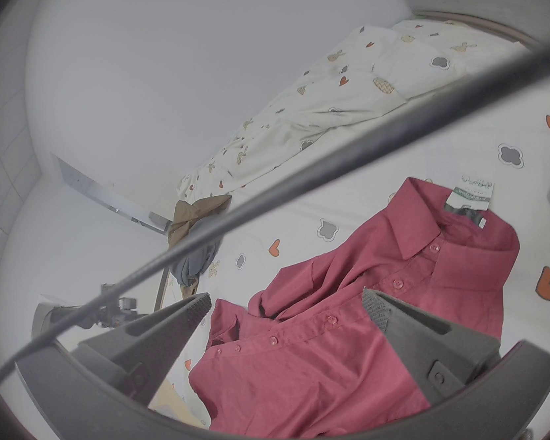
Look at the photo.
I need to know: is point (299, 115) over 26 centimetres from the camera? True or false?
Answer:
True.
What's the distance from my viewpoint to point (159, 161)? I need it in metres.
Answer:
Approx. 1.316 metres.
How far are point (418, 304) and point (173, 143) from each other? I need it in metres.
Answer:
Approx. 1.545 metres.
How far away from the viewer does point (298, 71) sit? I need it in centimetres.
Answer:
Approx. 69.8 centimetres.
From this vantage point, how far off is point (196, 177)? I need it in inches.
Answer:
Approx. 44.9 inches.
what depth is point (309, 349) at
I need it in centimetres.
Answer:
Approx. 19.6 centimetres.
